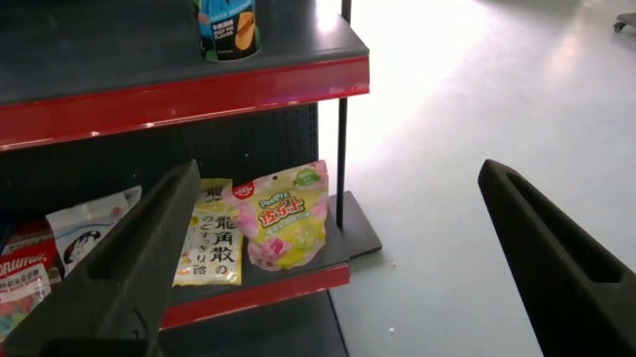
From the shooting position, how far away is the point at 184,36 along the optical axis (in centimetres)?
43.9

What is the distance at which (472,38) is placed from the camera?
2924 mm

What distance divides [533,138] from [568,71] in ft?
2.927

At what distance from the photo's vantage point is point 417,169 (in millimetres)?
1838

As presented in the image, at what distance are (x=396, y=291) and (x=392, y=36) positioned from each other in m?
2.241

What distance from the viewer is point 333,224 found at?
31.20 inches

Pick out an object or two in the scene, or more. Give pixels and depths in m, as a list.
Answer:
- pale floor [512,97]: 2.324 m

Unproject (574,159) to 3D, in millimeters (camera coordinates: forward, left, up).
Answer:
(1913, -1325, 100)

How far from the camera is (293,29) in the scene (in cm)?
45.1

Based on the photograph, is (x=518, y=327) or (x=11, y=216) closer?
(x=11, y=216)

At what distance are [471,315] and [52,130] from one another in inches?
53.20

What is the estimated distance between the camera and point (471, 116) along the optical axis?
7.114 ft

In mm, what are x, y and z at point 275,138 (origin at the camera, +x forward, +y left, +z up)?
(844, 99, 93)

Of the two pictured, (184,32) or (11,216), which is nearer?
(184,32)

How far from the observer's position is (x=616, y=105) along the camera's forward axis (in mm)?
2261

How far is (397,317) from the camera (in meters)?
1.285

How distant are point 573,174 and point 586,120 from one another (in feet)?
1.807

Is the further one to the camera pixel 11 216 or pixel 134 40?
pixel 11 216
